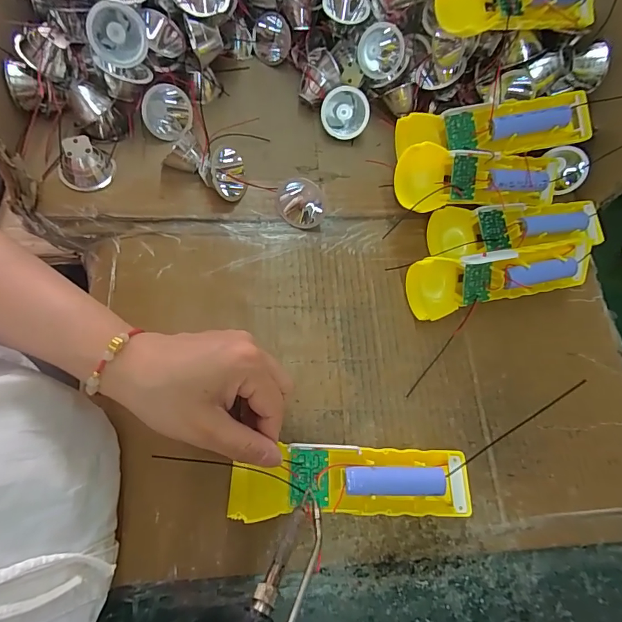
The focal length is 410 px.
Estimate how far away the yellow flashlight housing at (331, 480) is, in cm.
26.5
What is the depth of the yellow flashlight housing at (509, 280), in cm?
33.2
